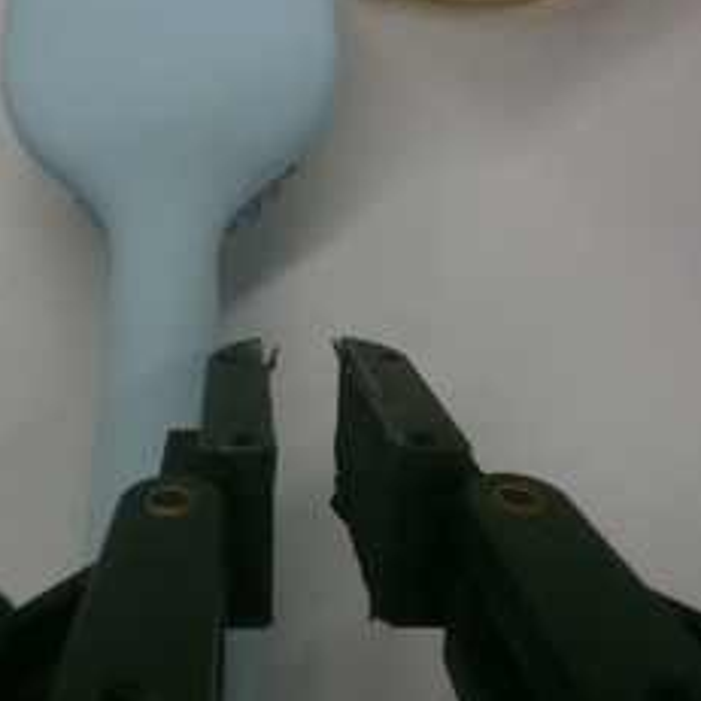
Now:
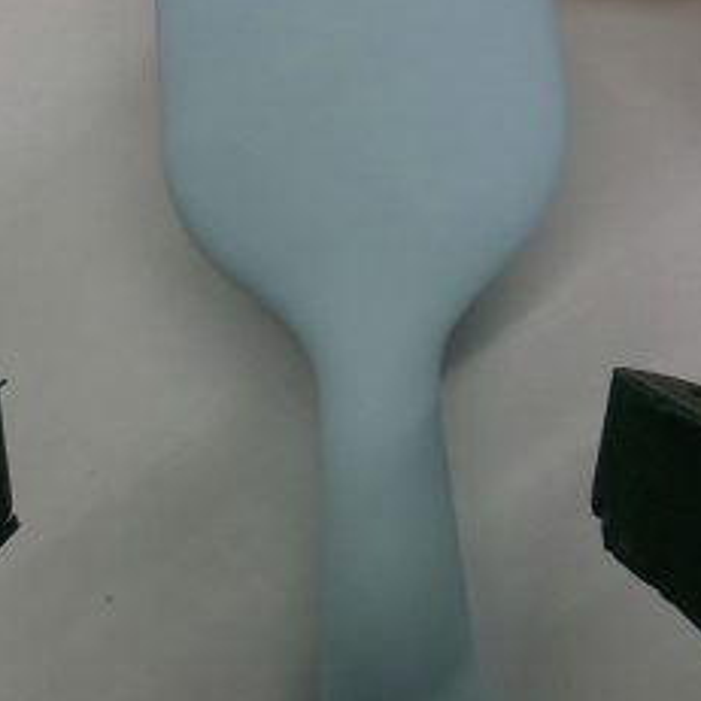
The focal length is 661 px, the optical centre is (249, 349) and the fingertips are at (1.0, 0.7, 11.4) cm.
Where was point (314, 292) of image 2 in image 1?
[119, 178]
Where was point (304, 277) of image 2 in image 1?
[112, 166]
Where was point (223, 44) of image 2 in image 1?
out of view
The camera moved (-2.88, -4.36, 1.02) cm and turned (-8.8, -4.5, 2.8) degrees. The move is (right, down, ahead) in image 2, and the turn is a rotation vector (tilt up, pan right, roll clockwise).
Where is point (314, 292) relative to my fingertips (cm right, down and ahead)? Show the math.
Match in image 1: (119, 178)
Lens distortion: small
Without the rotation = (119, 178) rotated by (8.8, 4.5, -2.8) degrees = (156, 73)
Disparity in y = 73 - 292 = -219 px
Pixels from centre = 73 - 349 = -276 px
Depth = (focal length × move down - pixels from centre × move ahead) / disparity = (661 × (-4.36) - (-276) × 1.02) / (-219) = (-2881.96 - (-281.52)) / (-219) = -2600.44 / (-219) = 11.9 cm
Right of the camera = (x - centre x) × depth / focal length = (314 - 249) × 11.9 / 661 = 1.2 cm
Down from the camera = (y - centre y) × depth / focal length = (292 - 349) × 11.9 / 661 = -1.0 cm
From the fingertips = (right, down, depth) - fingertips = (1.2, -1.0, 11.9) - (1.0, 0.7, 11.4) = (0.2, -1.7, 0.5) cm
Between the fingers? maybe
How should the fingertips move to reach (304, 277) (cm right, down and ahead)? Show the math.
Match in image 1: (112, 166)
Lens distortion: small
Without the rotation = (112, 166) rotated by (8.8, 4.5, -2.8) degrees = (148, 61)
Disparity in y = 61 - 277 = -216 px
Pixels from centre = 61 - 349 = -288 px
Depth = (focal length × move down - pixels from centre × move ahead) / disparity = (661 × (-4.36) - (-288) × 1.02) / (-216) = (-2881.96 - (-293.76)) / (-216) = -2588.2 / (-216) = 12.0 cm
Right of the camera = (x - centre x) × depth / focal length = (304 - 249) × 12.0 / 661 = 1.0 cm
Down from the camera = (y - centre y) × depth / focal length = (277 - 349) × 12.0 / 661 = -1.3 cm
From the fingertips = (right, down, depth) - fingertips = (1.0, -1.3, 12.0) - (1.0, 0.7, 11.4) = (0.0, -2.0, 0.6) cm
Between the fingers? maybe
